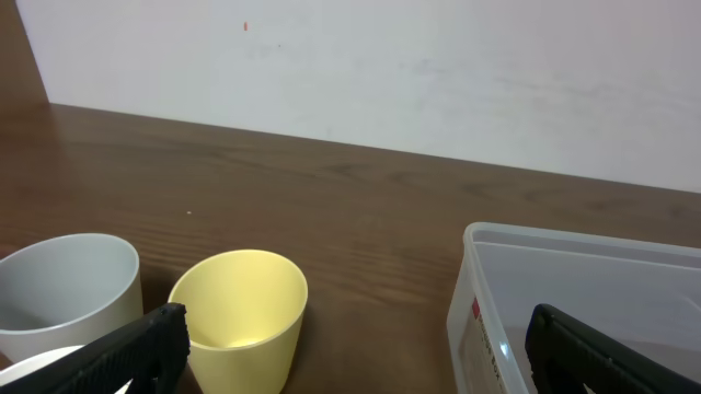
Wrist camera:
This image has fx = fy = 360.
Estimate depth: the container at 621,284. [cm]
29.2
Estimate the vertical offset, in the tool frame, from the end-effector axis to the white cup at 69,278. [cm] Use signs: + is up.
-7.9
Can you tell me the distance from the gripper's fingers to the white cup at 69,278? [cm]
23.5
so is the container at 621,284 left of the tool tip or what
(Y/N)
N
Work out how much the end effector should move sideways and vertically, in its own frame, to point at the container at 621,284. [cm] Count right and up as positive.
[22.3, -11.9]
